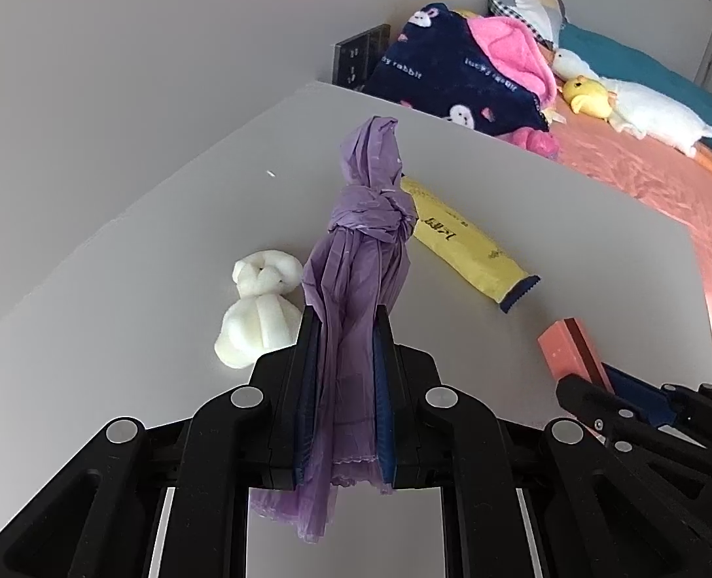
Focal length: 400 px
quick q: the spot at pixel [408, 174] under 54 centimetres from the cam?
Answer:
yes
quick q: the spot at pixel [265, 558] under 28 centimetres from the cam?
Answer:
yes
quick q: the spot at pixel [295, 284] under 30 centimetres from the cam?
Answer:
yes
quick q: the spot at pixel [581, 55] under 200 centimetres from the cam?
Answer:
yes
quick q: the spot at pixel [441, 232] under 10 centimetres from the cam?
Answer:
no
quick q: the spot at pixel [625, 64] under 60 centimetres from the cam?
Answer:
no
